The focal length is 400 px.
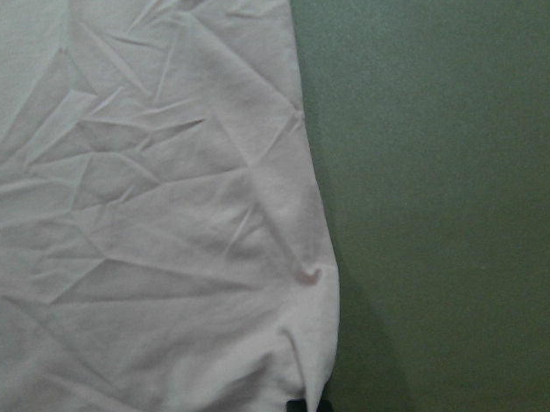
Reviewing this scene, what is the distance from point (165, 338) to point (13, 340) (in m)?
0.068

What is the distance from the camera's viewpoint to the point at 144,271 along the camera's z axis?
0.582 feet

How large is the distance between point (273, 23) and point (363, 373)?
0.534 feet

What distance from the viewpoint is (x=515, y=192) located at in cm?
17.1

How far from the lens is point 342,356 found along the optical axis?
0.538 feet

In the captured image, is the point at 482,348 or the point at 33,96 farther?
the point at 33,96

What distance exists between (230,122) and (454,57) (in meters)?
0.106

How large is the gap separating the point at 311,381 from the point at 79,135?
0.151 metres

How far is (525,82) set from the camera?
0.179m

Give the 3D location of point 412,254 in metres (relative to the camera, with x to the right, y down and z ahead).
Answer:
(0.058, 0.021, 0.169)

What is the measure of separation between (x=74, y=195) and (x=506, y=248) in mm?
190

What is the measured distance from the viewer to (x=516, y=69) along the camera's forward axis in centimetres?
18.1

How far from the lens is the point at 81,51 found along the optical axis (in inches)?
7.83

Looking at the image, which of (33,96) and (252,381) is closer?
(252,381)

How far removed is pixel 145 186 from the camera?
185 mm

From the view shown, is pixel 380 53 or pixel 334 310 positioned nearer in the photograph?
pixel 334 310

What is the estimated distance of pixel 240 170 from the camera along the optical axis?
0.182 m

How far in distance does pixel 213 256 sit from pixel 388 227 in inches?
3.00

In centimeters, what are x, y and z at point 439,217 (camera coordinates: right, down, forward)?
(6.9, 0.5, 17.1)

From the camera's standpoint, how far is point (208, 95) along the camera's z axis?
19.0cm

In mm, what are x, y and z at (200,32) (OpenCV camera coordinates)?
(-36, -84, 197)
